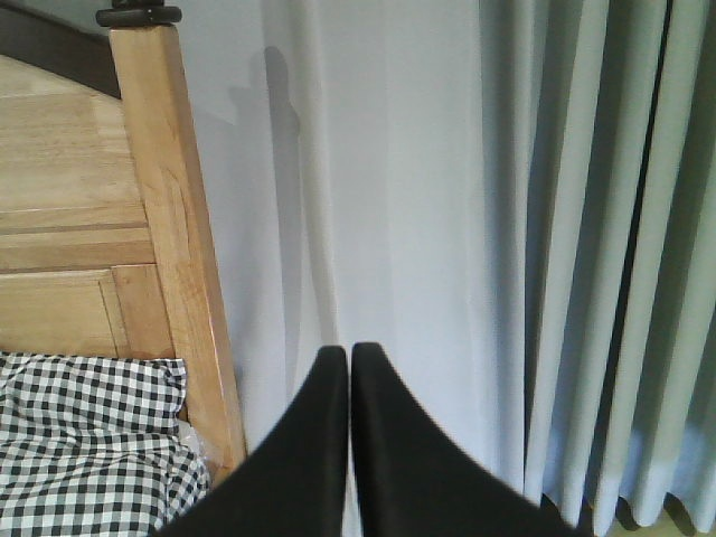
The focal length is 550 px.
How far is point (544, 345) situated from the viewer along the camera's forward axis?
958 mm

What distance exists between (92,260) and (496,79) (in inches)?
24.34

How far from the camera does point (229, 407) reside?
82.3cm

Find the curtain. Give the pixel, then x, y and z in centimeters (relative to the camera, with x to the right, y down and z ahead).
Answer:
[449, 223], at (14.8, -3.1, 80.7)

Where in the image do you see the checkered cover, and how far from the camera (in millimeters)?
[91,449], 697 millimeters

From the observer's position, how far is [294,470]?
0.073 m

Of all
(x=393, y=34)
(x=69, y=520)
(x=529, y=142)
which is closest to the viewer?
(x=69, y=520)

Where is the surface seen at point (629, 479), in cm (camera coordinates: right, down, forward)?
(56.3, 47.1, 112.4)

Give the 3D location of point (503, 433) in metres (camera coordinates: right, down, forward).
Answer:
(0.290, 0.351, 1.037)

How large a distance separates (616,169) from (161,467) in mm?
768

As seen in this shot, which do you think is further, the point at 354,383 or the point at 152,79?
the point at 152,79

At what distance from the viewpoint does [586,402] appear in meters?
1.014

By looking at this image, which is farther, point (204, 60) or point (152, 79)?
point (204, 60)

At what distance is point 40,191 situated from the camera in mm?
706

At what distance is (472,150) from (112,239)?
0.498 meters

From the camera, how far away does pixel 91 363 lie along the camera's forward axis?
2.530ft

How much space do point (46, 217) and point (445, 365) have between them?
599 mm

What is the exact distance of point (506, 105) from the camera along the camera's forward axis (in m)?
0.835

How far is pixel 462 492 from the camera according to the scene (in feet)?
0.220
